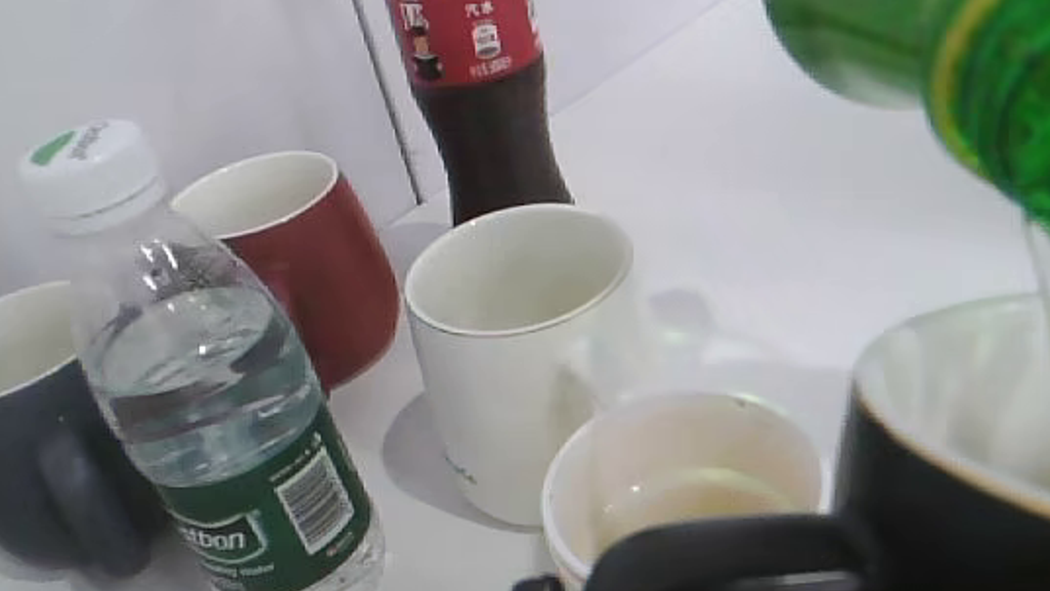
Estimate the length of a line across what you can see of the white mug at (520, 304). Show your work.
True size ≈ 10.5 cm
Edge pixels: (448, 453), (568, 207)
Size in pixels = √((568 - 448)² + (453 - 207)²) = 274 px
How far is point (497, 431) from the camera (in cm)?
33.2
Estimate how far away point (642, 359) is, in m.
0.344
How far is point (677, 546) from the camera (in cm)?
9.3
